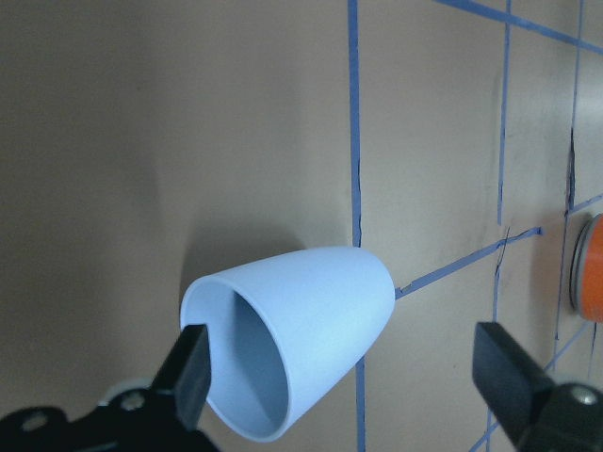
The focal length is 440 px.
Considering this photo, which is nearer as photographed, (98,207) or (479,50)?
(98,207)

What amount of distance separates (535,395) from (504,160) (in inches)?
14.35

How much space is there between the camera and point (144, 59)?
0.17 metres

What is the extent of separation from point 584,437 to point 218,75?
17.9 centimetres

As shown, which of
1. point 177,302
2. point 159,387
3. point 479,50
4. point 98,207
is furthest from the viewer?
point 479,50

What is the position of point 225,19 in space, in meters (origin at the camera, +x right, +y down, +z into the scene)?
(-0.035, -0.091, 0.192)

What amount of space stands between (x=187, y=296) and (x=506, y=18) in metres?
0.39

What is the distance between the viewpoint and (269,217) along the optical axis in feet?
0.72

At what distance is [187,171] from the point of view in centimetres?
18.6

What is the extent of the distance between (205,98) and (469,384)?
37.4 centimetres

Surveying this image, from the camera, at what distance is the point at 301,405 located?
6.57 inches

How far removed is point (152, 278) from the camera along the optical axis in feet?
0.58

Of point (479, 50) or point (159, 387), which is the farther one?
point (479, 50)

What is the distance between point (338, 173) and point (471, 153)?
0.17 m

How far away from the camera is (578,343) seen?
0.71 meters

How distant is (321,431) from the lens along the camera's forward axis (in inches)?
10.51

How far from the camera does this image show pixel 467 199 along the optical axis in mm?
380

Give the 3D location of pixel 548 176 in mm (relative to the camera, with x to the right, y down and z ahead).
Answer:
(291, -58, 521)

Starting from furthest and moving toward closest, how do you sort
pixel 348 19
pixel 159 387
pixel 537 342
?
pixel 537 342 > pixel 348 19 > pixel 159 387

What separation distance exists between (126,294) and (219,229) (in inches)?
1.89

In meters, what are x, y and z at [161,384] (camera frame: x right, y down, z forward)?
(-0.035, 0.038, 0.105)

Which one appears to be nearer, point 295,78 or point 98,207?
point 98,207

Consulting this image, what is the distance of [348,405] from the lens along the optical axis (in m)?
0.28
